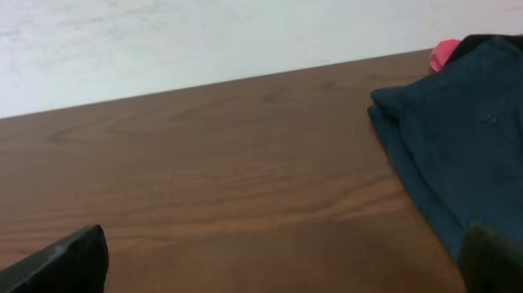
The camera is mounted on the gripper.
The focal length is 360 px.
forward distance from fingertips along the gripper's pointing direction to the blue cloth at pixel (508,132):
10.6 in
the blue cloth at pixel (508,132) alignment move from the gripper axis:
9.4 in to the right, 3.8 in down
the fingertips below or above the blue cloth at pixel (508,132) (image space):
below
